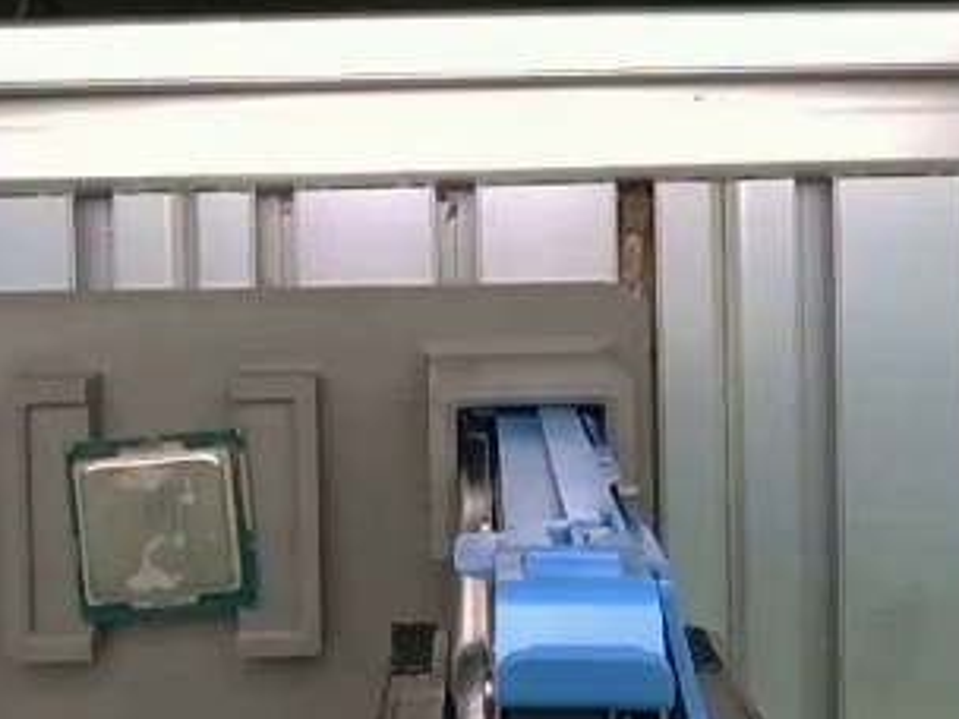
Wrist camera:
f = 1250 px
At a 9 centimeters opening, is the processor chip too wide for the gripper fingers?

No.

The processor chip stays put while the disk is moved to it. Is that move closer to the camera or farther from the camera?

Farther.

Given the disk, is the processor chip left or right of it in the image?

Left.

